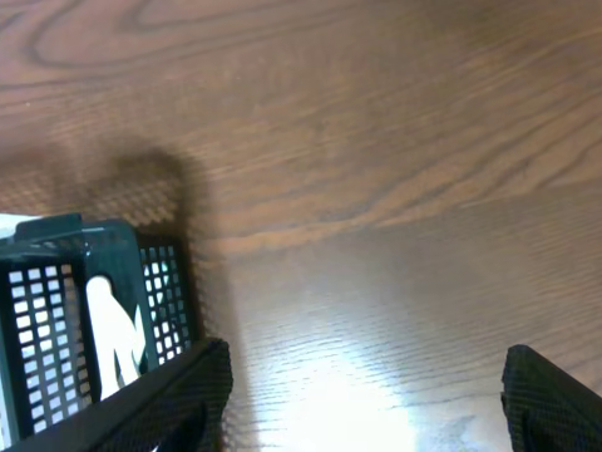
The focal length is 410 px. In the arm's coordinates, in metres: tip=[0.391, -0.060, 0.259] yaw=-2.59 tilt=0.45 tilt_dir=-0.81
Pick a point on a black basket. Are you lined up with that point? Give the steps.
Black basket: at (31, 295)
Where the gripper would land: (396, 268)
Error right in the picture ≈ -0.305 m
Error up in the picture ≈ -0.024 m
Picture right, in the arm's axes = (cos(yaw), sin(yaw)) = (cos(-2.59), sin(-2.59)) = (-0.852, -0.524)
Picture up, in the arm's axes = (-sin(yaw), cos(yaw)) = (0.524, -0.852)
Move = error right * picture right + error up * picture up = -0.305 * (-0.852, -0.524) + (-0.024) * (0.524, -0.852) = (0.247, 0.180) m
Target = tip + move = (0.391, -0.060) + (0.247, 0.180) = (0.638, 0.120) m
Length of the move = sqrt(0.247^2 + 0.180^2) = 0.306 m
Lined up (within 0.02 m)? 0.306 >= 0.02, so no
